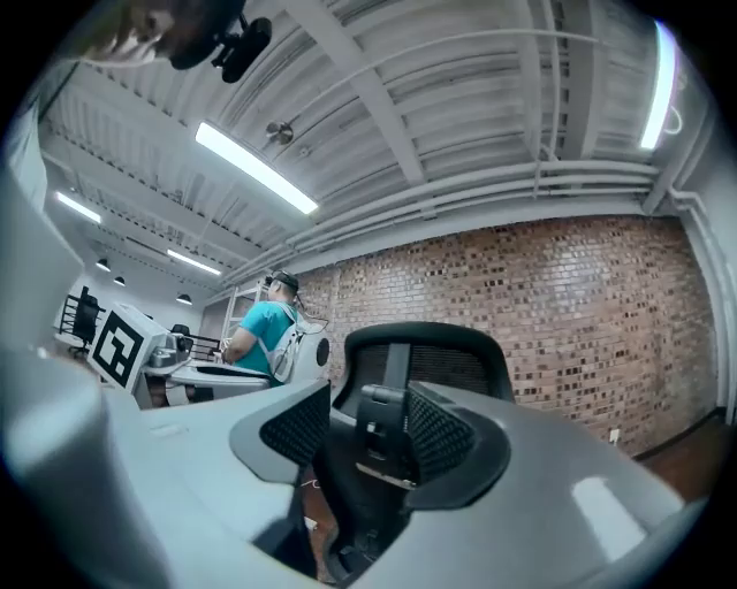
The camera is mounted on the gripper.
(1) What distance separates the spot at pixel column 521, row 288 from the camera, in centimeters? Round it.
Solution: around 121cm
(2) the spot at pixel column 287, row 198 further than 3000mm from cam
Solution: no
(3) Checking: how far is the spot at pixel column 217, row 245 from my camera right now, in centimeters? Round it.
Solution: around 239cm
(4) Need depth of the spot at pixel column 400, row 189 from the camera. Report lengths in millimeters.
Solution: around 1850mm
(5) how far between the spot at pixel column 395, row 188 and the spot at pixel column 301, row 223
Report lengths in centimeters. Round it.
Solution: around 137cm
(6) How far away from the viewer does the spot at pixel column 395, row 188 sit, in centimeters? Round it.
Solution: around 184cm
